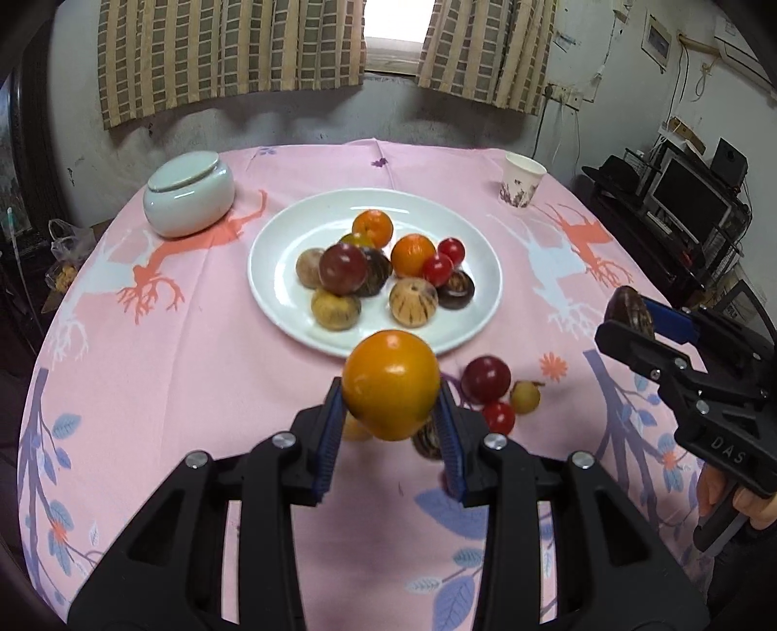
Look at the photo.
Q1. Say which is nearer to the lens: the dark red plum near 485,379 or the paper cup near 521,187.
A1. the dark red plum

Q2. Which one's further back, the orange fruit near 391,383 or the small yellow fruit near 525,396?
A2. the small yellow fruit

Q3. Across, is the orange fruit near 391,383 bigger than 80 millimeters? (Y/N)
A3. N

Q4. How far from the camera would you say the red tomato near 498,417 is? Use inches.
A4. ~7.8 inches

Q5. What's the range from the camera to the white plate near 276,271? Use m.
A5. ~0.287 meters

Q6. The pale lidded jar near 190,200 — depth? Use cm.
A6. ~29.2 centimeters

